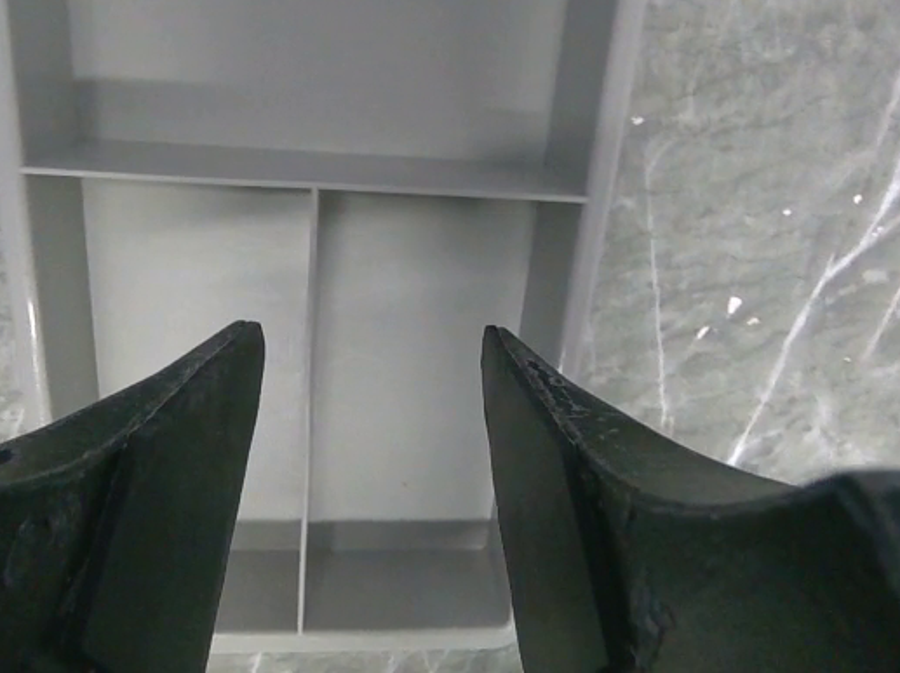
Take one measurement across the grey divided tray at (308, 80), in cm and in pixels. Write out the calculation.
Physical size: about 14.3 cm
Edges: (4, 244), (597, 244)
Apparent size = 597 - 4 = 593 px
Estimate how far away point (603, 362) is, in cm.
22.3
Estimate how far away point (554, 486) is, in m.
0.086
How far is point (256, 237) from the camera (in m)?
0.198
